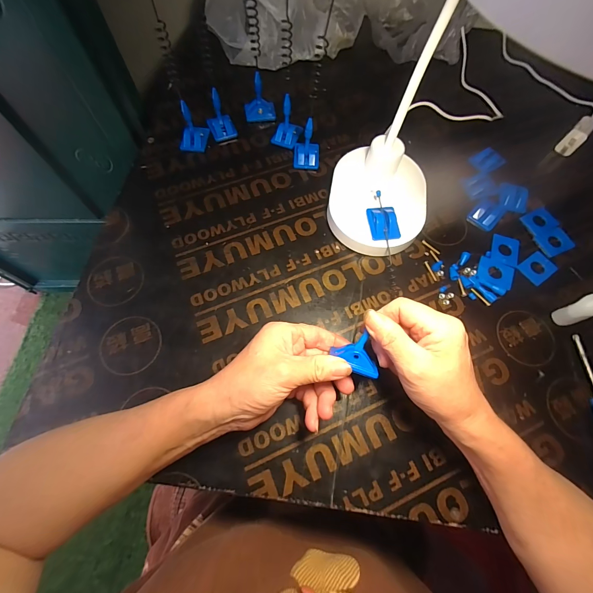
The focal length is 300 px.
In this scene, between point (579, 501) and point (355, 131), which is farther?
point (355, 131)

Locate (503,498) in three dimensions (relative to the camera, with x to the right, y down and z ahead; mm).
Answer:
(164, 160, 240)

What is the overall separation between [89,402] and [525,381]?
44.8 centimetres

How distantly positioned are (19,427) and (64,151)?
0.59m

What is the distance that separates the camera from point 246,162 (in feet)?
1.39

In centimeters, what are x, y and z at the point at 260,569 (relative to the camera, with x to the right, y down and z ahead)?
(-2.9, 22.1, 24.5)

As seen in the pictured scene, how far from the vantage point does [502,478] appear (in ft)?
0.77

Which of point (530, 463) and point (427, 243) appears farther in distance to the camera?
point (427, 243)

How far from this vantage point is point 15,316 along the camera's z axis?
1241 millimetres

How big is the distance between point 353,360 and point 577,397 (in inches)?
9.85

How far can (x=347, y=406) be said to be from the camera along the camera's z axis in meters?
0.30

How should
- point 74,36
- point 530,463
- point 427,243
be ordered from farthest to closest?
1. point 74,36
2. point 427,243
3. point 530,463

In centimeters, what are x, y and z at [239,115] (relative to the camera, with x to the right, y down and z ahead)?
(-8.6, -27.6, 46.1)

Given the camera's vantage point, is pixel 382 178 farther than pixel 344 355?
Yes

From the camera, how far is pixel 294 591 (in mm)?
228

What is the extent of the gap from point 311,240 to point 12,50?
1.863ft

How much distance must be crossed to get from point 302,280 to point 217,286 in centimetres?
9.9

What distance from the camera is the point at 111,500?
0.24m

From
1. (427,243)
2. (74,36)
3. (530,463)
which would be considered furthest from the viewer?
(74,36)

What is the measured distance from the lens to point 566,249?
0.38m

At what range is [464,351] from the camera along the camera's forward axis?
23.6cm

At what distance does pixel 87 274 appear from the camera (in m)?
0.35
